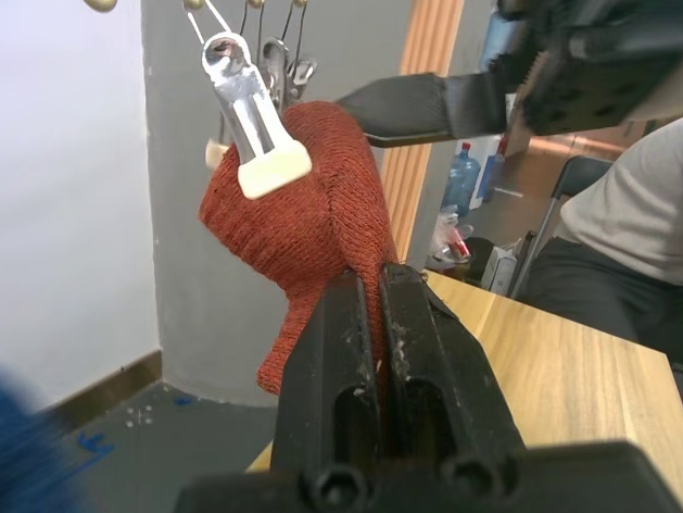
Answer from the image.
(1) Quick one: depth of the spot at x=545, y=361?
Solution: 41.0 cm.
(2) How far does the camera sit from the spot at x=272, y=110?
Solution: 10.6 cm.
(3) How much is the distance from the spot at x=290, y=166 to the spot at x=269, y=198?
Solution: 0.9 cm.
